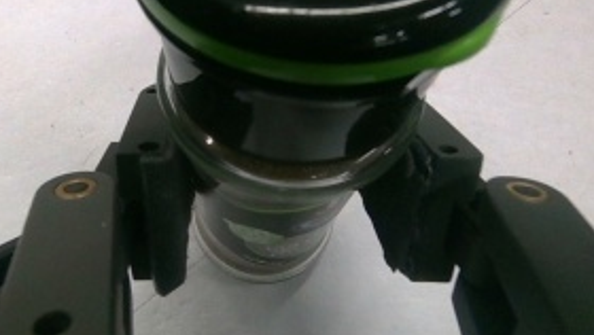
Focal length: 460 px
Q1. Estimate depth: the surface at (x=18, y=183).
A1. ~13.7cm

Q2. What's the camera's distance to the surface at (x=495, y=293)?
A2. ~6.9cm

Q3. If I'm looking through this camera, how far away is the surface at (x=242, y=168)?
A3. ~6.2cm

